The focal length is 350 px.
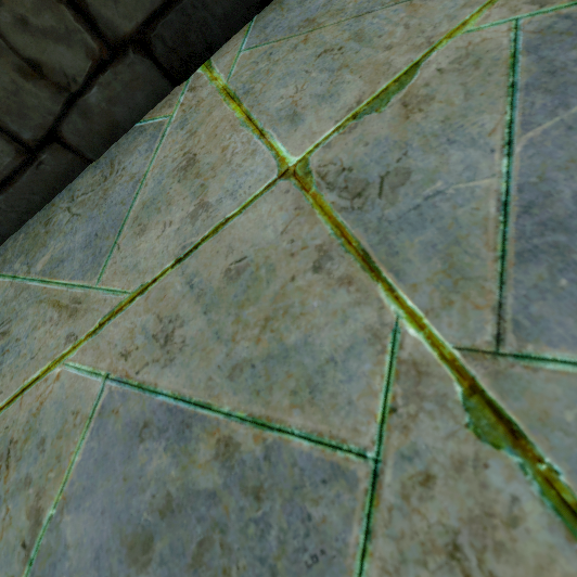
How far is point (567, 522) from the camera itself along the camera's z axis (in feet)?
1.26

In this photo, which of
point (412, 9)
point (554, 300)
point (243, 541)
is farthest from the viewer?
point (412, 9)

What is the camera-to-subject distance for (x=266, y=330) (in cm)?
67

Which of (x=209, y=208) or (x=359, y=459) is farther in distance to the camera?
(x=209, y=208)

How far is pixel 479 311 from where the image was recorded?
1.71ft

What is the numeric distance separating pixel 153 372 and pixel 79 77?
983 mm

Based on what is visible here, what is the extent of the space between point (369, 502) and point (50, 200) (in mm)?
1437

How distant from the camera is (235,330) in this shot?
70cm

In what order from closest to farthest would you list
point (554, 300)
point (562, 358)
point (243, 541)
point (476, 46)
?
point (562, 358), point (554, 300), point (243, 541), point (476, 46)

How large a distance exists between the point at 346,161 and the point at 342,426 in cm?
55

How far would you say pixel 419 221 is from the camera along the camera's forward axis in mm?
629

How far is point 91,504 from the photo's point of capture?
2.20ft

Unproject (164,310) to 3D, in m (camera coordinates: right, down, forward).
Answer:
(-0.29, 0.05, 0.81)

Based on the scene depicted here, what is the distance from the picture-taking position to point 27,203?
1277 millimetres

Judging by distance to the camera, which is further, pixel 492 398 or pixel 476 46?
pixel 476 46

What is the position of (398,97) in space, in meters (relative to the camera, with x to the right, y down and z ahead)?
(0.25, -0.42, 0.78)

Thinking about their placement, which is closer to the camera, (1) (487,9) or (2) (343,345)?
(2) (343,345)

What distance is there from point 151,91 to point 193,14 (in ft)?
0.90

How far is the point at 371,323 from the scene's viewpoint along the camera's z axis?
1.92 feet

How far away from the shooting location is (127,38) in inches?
43.8

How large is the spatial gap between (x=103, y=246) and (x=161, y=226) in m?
0.22

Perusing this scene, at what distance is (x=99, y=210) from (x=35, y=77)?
16.3 inches

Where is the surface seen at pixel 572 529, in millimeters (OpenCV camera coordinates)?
(323, 275, 381)
